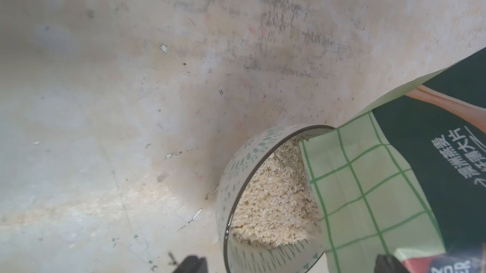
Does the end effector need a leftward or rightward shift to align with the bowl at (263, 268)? left
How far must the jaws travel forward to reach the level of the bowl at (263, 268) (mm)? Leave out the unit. 64
